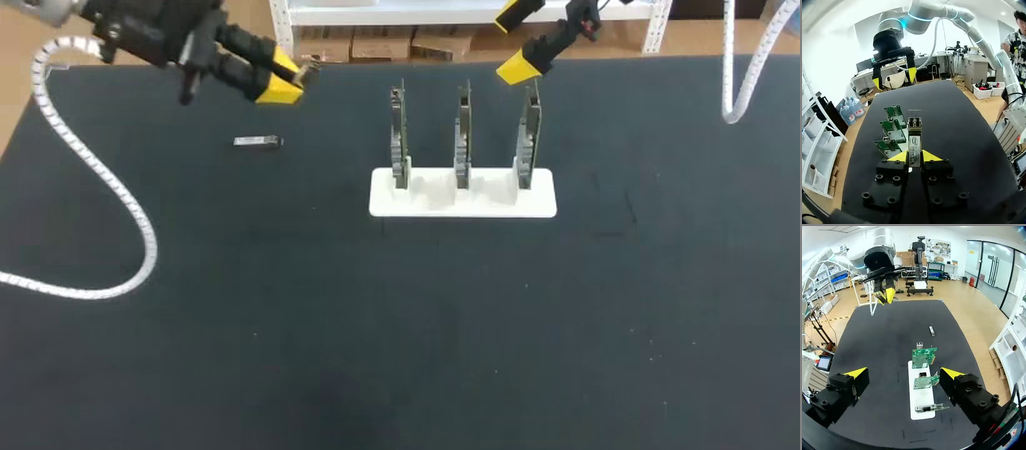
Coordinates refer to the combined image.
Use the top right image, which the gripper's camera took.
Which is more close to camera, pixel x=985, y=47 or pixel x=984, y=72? Pixel x=985, y=47, by the look of it.
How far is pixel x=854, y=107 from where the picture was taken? Maybe 1802 millimeters.
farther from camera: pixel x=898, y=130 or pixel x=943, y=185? Pixel x=898, y=130 is the more distant one.
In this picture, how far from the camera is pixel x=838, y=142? About 1266 millimeters from the camera.
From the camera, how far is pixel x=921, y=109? Approximately 549 millimeters.
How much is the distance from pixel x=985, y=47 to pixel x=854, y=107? Looks like 2248 millimeters.
